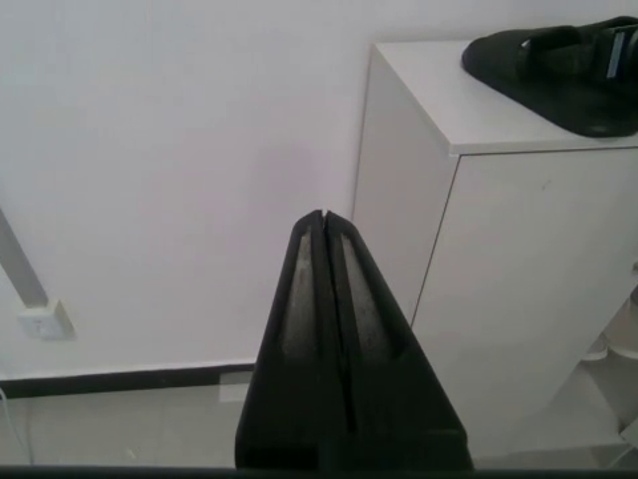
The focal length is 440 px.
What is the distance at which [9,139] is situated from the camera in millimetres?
560

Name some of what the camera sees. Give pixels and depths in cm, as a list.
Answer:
- white box-shaped cabinet (531,253): 42.4 cm

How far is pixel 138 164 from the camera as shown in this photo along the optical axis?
2.011 ft

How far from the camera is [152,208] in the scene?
66.3 centimetres

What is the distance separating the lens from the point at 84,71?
0.522 m

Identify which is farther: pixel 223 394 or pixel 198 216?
pixel 223 394

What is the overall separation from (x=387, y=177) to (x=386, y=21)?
0.197 m

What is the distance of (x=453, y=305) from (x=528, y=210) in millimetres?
124

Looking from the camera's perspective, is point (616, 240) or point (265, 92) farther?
point (265, 92)

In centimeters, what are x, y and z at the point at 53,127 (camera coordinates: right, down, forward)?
(-35.4, -15.0, 55.9)

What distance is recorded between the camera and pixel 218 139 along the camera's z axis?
1.991 ft

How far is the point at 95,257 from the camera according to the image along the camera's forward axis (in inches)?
27.94

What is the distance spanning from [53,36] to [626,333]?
91.7 centimetres

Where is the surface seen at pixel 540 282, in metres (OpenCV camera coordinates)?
(0.223, 0.044, 0.457)

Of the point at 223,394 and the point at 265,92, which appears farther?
the point at 223,394

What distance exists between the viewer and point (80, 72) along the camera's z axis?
522 mm

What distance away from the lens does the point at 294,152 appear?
25.06 inches

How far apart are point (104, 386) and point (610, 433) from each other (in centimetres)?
101.5
